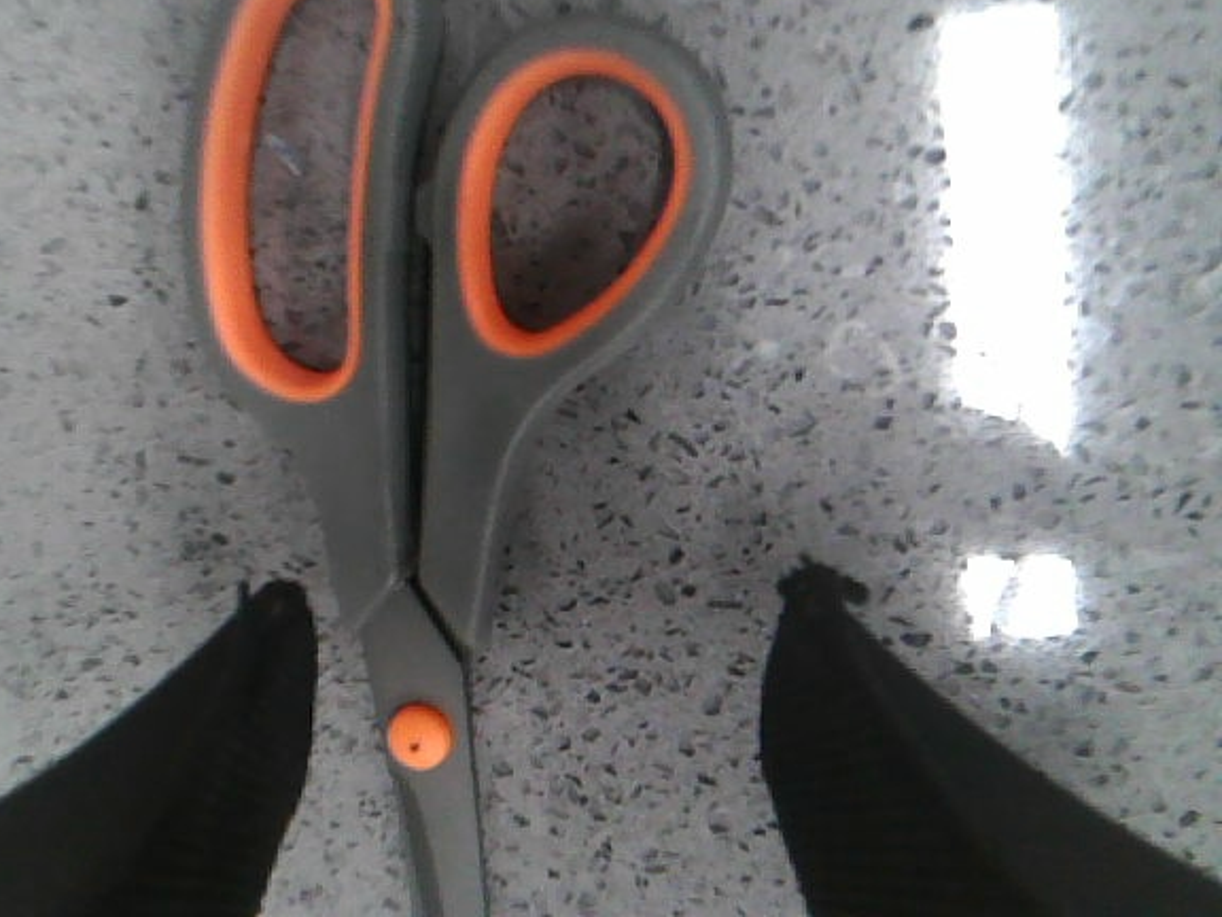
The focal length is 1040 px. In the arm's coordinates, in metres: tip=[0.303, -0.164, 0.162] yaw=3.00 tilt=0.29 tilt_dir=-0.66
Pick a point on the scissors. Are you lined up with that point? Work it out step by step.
Scissors: at (408, 480)
Spot straight below the gripper: (609, 525)
Gap right in the picture ≈ -0.030 m
Gap up in the picture ≈ 0.006 m
Picture right, in the arm's axes = (cos(yaw), sin(yaw)) = (cos(3.00), sin(3.00)) = (-0.990, 0.141)
Picture up, in the arm's axes = (-sin(yaw), cos(yaw)) = (-0.141, -0.990)
Move = gap right × picture right + gap up × picture up = -0.030 × (-0.990, 0.141) + 0.006 × (-0.141, -0.990) = (0.029, -0.010) m
Goal = tip + move = (0.303, -0.164) + (0.029, -0.010) = (0.332, -0.174) m
Distance to move = √(0.029² + (-0.010)²) = 0.031 m
Lined up (within 0.02 m)? 0.031 ≥ 0.02, so no
